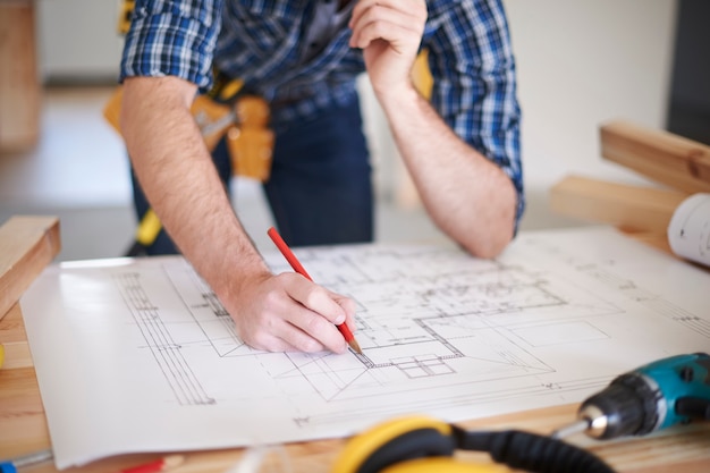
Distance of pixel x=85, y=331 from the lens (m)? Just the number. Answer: 1.16
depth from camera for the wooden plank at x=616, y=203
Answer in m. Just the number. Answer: 1.54
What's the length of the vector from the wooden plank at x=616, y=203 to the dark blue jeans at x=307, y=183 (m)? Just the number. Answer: 0.49
